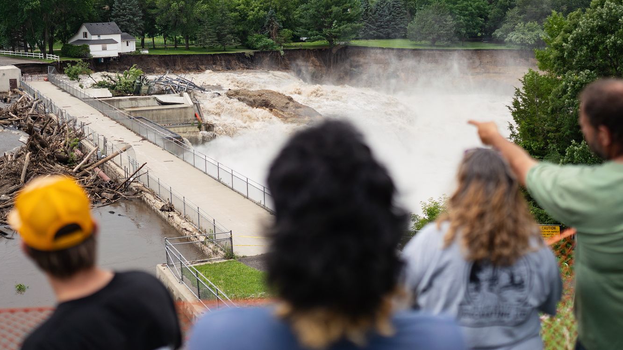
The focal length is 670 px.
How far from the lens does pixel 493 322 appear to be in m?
2.62

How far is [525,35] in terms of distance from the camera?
80.1 metres

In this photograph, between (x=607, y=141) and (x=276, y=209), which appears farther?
(x=607, y=141)

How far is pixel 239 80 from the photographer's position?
2637 inches

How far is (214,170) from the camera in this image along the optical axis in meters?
28.7

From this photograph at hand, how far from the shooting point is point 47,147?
29735 millimetres

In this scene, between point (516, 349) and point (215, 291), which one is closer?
point (516, 349)

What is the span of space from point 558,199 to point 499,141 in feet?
1.25

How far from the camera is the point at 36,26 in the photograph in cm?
7518

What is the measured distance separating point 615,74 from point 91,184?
21.4 meters

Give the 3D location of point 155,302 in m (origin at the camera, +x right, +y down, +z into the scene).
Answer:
(-0.55, 0.45, 2.34)

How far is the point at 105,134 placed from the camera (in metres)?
34.1

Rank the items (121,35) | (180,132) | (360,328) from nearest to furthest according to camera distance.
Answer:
(360,328) → (180,132) → (121,35)

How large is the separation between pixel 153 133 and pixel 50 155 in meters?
5.59

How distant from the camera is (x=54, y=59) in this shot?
6863cm

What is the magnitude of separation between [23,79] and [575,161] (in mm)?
47744

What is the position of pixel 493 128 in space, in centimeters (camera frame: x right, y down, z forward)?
(81, -21, 300)

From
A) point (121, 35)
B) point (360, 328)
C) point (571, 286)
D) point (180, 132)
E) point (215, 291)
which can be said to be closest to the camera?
point (360, 328)

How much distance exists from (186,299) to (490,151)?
12585 mm

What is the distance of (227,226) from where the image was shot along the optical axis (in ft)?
65.7

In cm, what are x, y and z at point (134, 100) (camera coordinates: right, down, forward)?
(-1251, -529, 4734)

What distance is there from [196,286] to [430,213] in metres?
9.46
